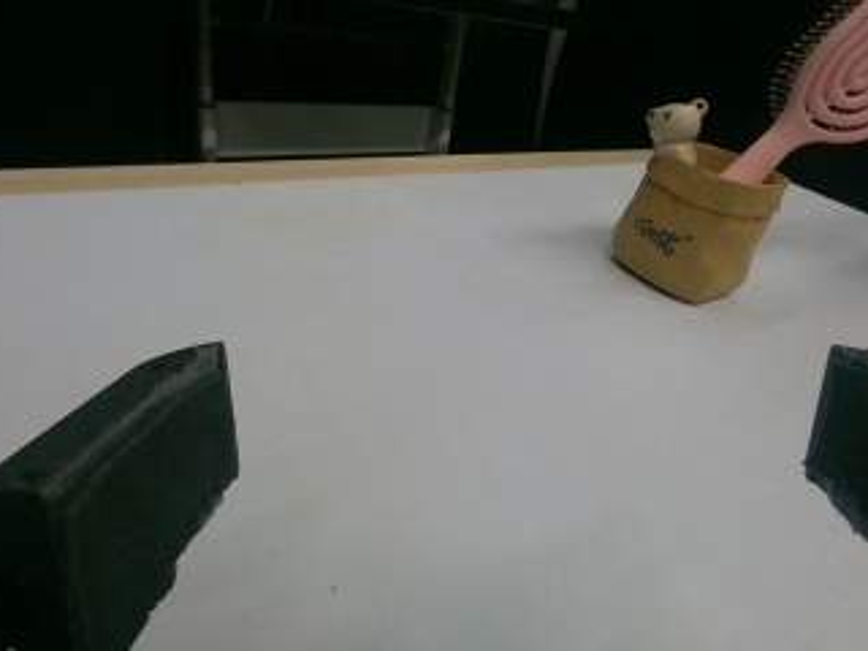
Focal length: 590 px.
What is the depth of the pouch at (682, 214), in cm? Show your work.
Actual span ≈ 7.5 cm
Opposite edges: (636, 193), (754, 248)
Span in pixels = sqrt((754 - 636)^2 + (248 - 193)^2) = 130 px
Distance = focal length * actual span / span in pixels = 590 * 7.5 / 130 = 34.0 cm
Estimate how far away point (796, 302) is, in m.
0.393
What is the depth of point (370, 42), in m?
1.706
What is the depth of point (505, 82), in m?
2.028
